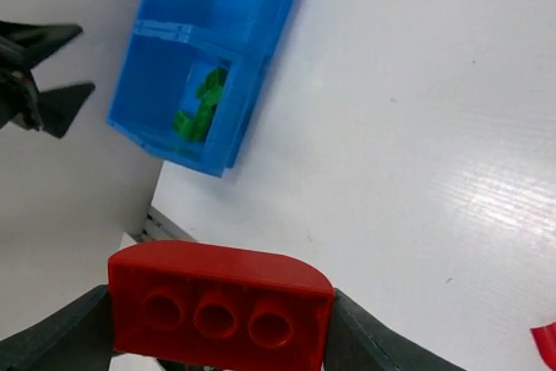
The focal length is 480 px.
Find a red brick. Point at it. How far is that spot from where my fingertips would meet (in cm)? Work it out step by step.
Where the fingertips would meet: at (217, 297), depth ≈ 14.9 cm
Red brick: at (219, 310), depth ≈ 13.1 cm
Forward = object depth - fingertip depth = 13.1 - 14.9 = -1.8 cm
Right of the fingertips ≈ 0.1 cm
Down from the fingertips ≈ 0.1 cm
Total distance = √(forward² + right² + down²) = √((-1.8)² + 0.1² + 0.1²) = 1.8 cm
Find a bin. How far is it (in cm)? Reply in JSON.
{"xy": [139, 81], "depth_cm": 74.2}
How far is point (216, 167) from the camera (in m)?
0.612
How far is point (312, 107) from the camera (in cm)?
53.4
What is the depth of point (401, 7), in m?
0.454
